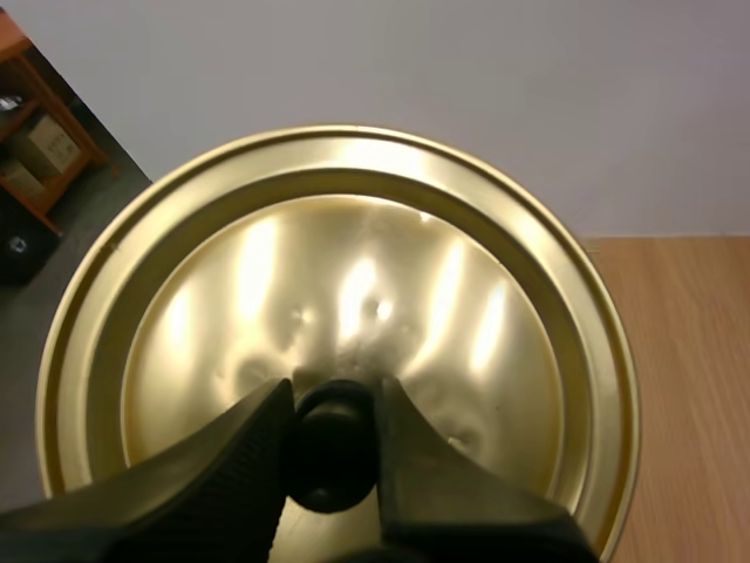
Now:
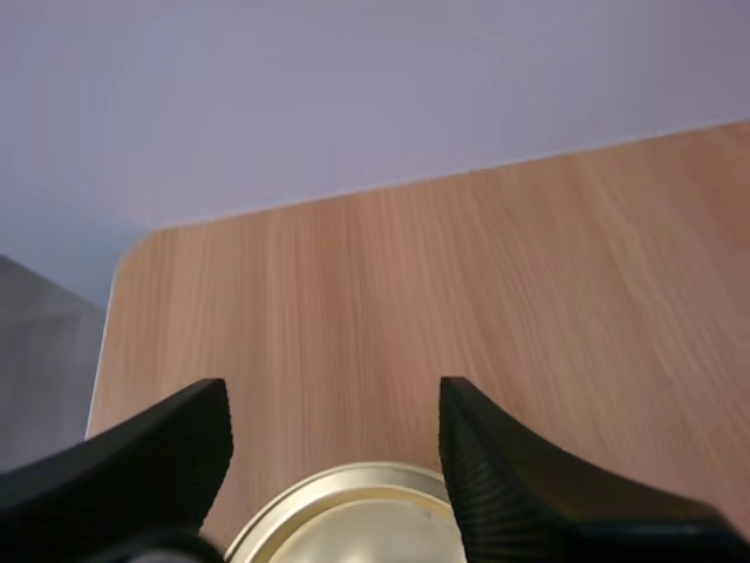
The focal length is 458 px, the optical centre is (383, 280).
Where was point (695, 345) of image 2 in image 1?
[723, 451]
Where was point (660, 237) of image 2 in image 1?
[714, 357]
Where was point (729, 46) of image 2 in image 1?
out of view
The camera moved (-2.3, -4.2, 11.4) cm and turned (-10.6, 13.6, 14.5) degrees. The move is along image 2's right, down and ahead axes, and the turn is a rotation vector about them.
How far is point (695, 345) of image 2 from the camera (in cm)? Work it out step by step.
Match in image 1: (723, 451)
Lens distortion: small
Without the rotation = (723, 451) rotated by (10.6, -13.6, -14.5) degrees = (586, 282)
Shift in x = 586 - 695 = -109 px
Pixels from centre = 586 - 383 = 203 px
Depth = (focal length * move right - pixels from centre * move ahead) / shift = (458 * (-2.3) - 203 * 11.4) / (-109) = (-1053.4 - 2314.2) / (-109) = -3367.6 / (-109) = 30.9 cm
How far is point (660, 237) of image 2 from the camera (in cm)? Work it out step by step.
Match in image 1: (714, 357)
Lens distortion: small
Without the rotation = (714, 357) rotated by (10.6, -13.6, -14.5) degrees = (569, 206)
Shift in x = 569 - 660 = -91 px
Pixels from centre = 569 - 383 = 186 px
Depth = (focal length * move right - pixels from centre * move ahead) / shift = (458 * (-2.3) - 186 * 11.4) / (-91) = (-1053.4 - 2120.4) / (-91) = -3173.8 / (-91) = 34.9 cm
